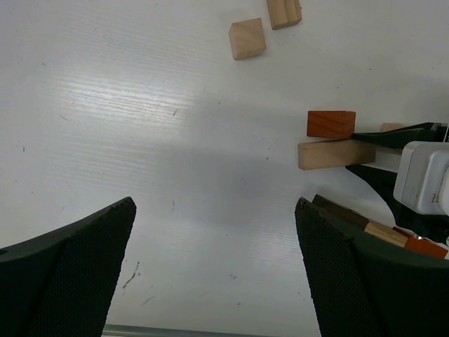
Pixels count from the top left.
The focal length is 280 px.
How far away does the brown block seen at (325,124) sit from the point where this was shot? 30.8cm
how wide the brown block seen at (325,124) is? 2.9cm
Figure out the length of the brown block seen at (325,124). 5.0cm
